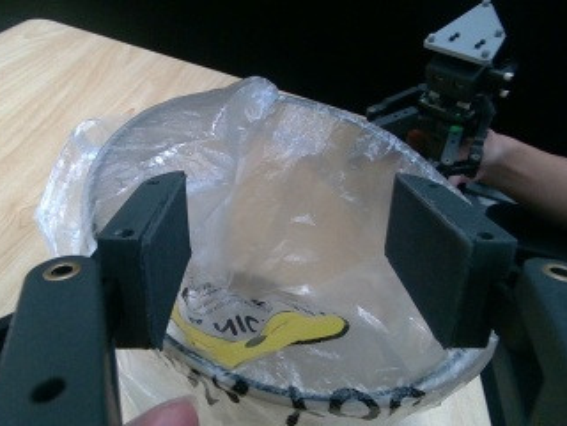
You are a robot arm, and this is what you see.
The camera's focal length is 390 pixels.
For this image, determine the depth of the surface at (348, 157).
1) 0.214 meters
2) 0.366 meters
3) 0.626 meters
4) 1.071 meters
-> 1
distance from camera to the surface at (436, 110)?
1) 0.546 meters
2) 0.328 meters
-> 2
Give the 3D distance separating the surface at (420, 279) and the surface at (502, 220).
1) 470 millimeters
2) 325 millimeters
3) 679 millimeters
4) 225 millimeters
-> 1
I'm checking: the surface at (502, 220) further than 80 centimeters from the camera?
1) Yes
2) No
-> 2
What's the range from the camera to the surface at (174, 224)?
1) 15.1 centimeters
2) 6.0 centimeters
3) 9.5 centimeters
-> 3
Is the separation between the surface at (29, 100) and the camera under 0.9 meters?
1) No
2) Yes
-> 2
